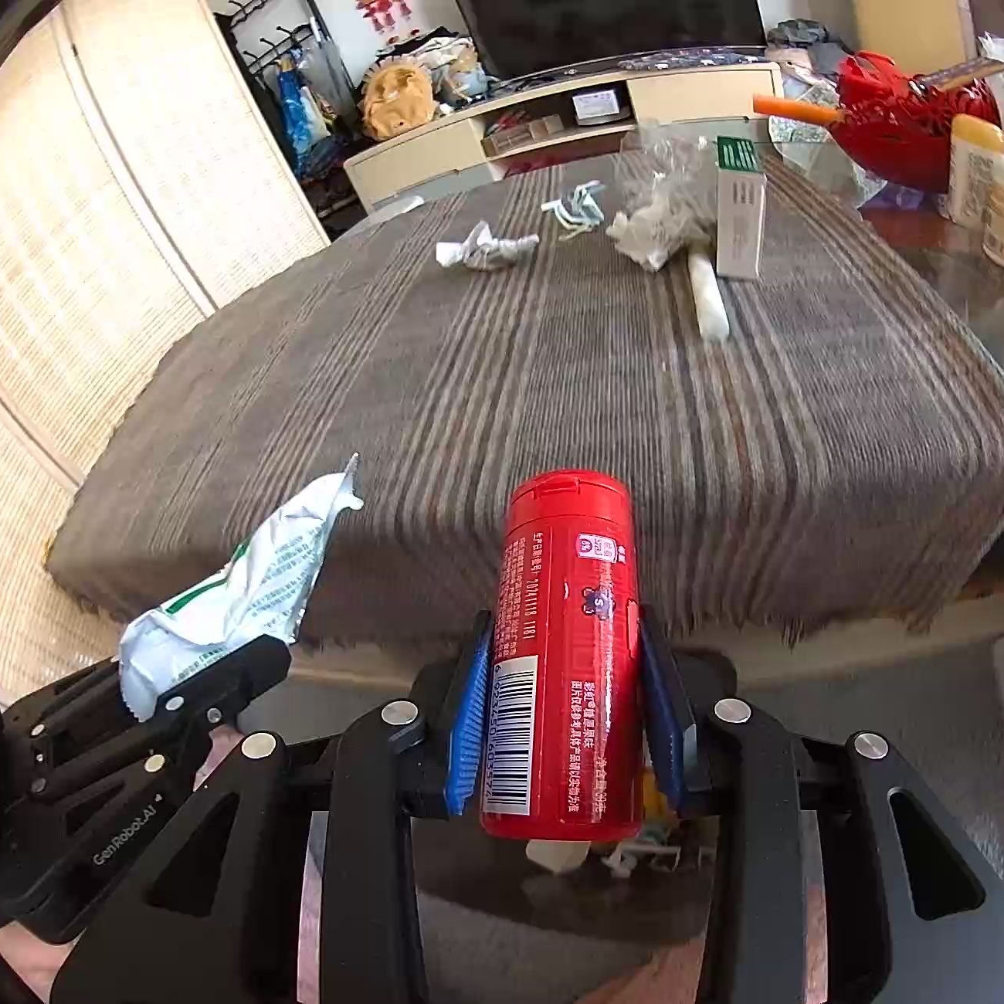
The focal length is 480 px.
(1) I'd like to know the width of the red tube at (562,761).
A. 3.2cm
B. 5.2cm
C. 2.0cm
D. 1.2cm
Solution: A
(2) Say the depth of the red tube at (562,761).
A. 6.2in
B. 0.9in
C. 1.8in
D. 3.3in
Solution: D
